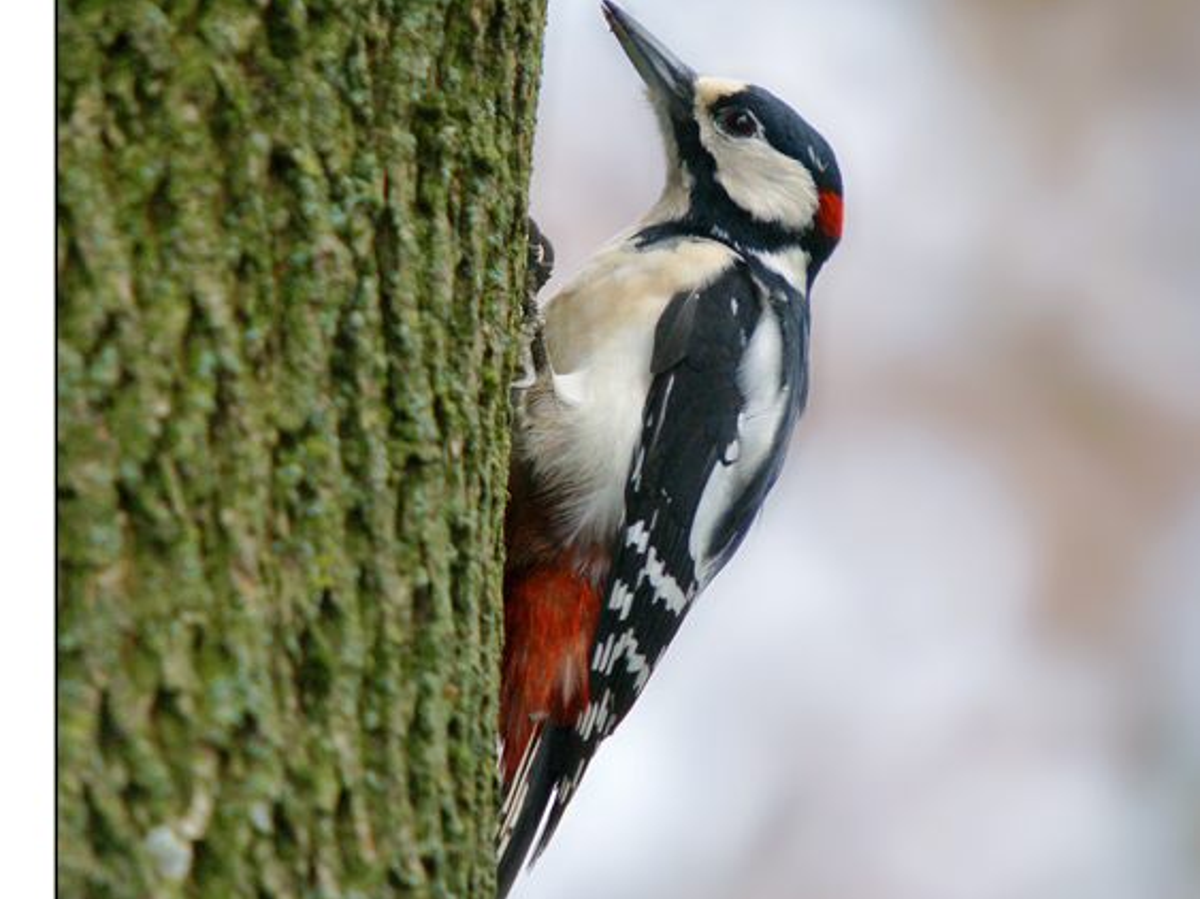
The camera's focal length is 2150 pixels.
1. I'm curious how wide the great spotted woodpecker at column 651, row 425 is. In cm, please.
To fit around the great spotted woodpecker at column 651, row 425, the fingers should spread 6.3 centimetres.
